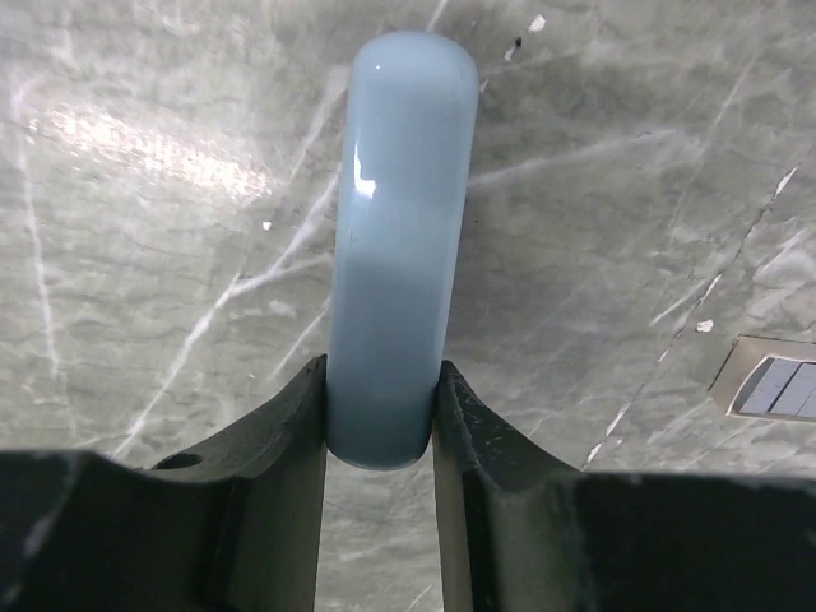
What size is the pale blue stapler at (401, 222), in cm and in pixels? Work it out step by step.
Physical size ≈ 10.6 cm
Edges: (378, 468), (419, 32)
Size in the image = √((419 - 378)² + (468 - 32)²) = 438 px
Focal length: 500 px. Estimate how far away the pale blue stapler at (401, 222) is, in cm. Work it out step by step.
Distance from the camera = focal length · physical size / size in the image = 500 · 10.6 / 438 = 12.1 cm
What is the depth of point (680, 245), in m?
0.172
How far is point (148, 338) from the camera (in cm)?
16.8
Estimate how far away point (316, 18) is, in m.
0.128
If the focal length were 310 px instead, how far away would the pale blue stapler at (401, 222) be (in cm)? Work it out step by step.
Distance from the camera = focal length · physical size / size in the image = 310 · 10.6 / 438 = 7.5 cm
